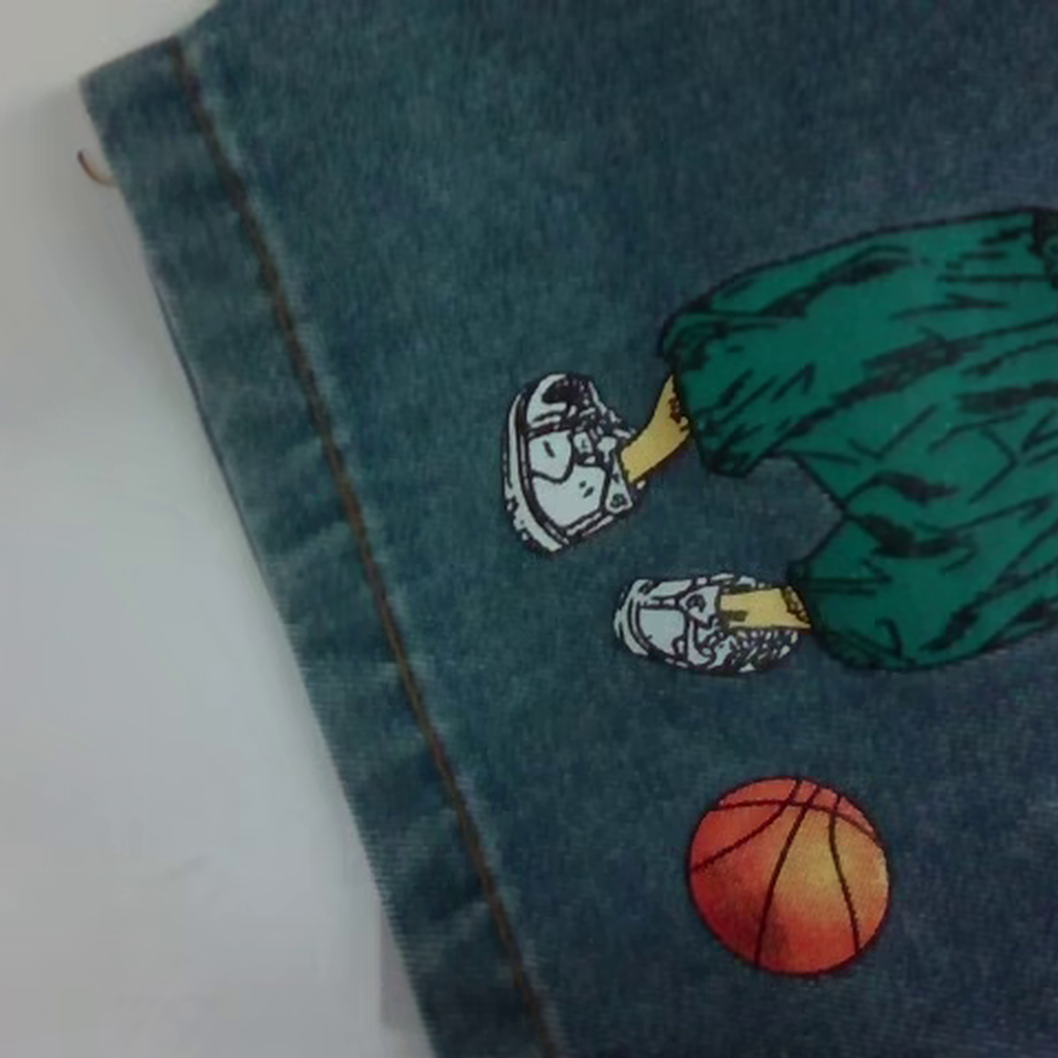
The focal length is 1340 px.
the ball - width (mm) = 27
